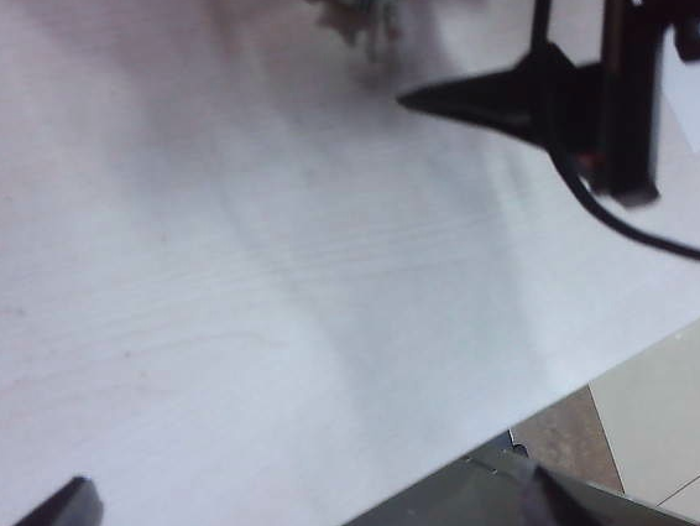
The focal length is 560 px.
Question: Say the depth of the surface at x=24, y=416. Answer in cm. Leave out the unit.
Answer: 20.4

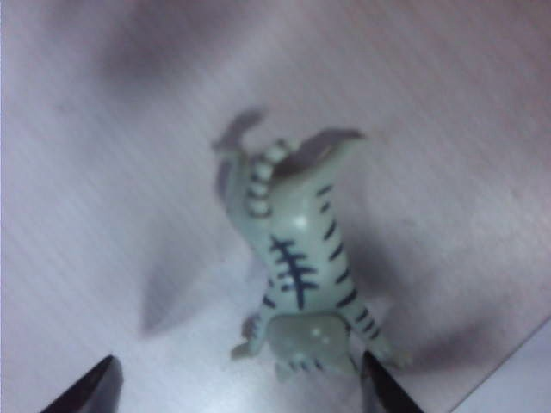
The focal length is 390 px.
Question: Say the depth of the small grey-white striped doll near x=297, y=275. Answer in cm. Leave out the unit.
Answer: 8.4

